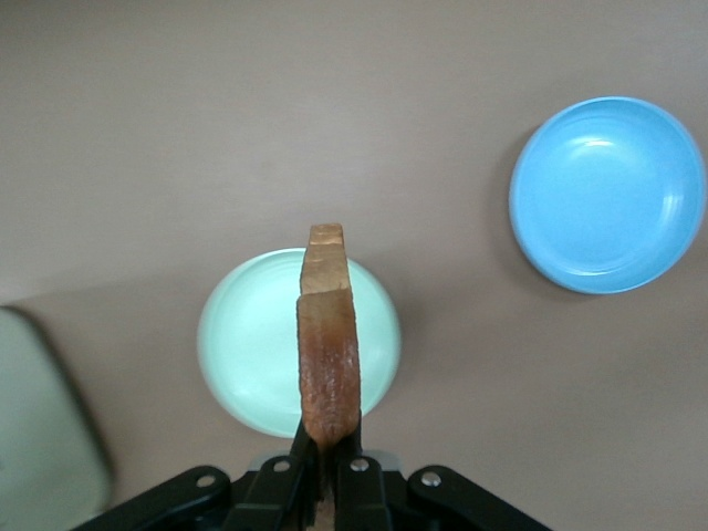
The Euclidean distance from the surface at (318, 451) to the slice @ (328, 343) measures 3.5 centimetres.
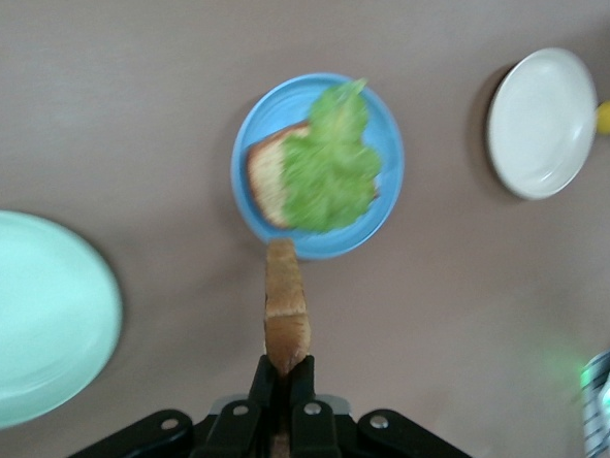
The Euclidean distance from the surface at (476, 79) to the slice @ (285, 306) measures 46.7 centimetres.
